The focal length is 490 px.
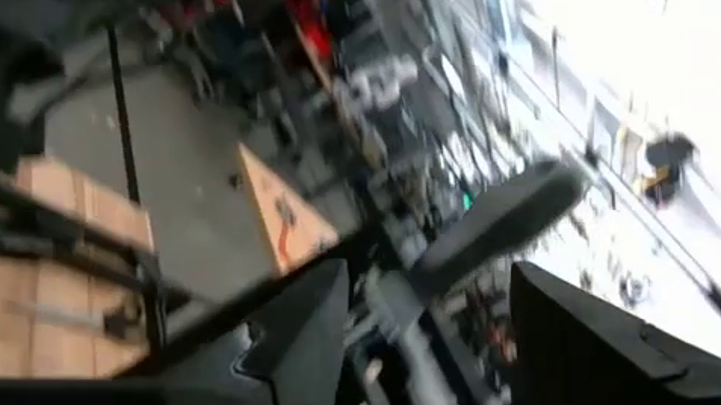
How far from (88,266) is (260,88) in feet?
12.338

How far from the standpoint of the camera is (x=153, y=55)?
10.849 feet

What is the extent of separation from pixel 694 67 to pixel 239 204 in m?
3.163

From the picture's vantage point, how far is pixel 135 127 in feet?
8.747

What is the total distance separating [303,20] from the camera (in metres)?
4.027

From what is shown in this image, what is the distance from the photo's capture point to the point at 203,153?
131.01 inches

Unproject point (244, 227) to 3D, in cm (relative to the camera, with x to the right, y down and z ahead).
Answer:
(-76.8, 16.5, 326.7)

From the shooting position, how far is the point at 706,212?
11.690ft

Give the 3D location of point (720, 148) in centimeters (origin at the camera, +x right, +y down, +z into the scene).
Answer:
(245.5, -36.5, 319.3)

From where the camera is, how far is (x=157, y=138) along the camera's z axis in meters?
2.857

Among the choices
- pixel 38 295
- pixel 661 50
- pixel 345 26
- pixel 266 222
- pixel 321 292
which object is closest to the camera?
pixel 321 292

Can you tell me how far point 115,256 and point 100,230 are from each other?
43mm

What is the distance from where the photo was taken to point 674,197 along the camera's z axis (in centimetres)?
376.5

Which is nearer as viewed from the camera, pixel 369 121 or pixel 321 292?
pixel 321 292

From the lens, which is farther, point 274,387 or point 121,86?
point 121,86

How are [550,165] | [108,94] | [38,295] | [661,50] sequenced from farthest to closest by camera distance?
[661,50], [108,94], [38,295], [550,165]

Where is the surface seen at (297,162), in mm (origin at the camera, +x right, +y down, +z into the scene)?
(-485, -308, 3773)

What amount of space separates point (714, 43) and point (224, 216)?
10.459ft

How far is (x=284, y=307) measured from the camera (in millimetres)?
79

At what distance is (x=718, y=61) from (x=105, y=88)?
141.04 inches

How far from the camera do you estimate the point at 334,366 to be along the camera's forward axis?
96 mm

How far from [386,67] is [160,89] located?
59.64 inches
